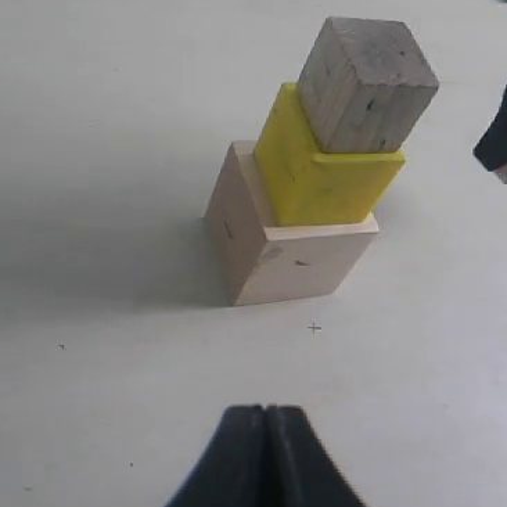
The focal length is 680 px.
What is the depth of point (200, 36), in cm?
61.1
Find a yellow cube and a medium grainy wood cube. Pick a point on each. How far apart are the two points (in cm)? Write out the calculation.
Yellow cube: pixel (316, 187), depth ≈ 38.4 cm
Medium grainy wood cube: pixel (369, 83), depth ≈ 33.3 cm
Offset in the image plane ≈ 4.9 cm
Depth offset = 38.4 - 33.3 = 5.1 cm
Total distance = √(offset in the image plane² + depth offset²) = √(4.9² + 5.1²) = 7.1 cm
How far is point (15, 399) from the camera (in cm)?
38.6
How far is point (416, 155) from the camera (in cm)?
60.6
